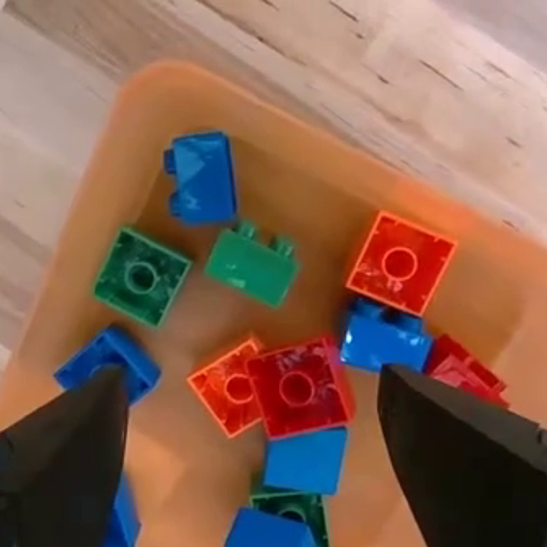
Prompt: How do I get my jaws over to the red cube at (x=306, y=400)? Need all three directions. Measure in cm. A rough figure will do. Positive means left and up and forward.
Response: -3, -6, 9

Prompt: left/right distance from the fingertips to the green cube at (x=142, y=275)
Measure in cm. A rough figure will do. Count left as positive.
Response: 4

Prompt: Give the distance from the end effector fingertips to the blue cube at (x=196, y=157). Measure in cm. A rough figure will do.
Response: 11

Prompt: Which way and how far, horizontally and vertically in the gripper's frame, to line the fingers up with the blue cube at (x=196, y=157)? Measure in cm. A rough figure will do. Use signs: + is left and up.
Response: 2, 4

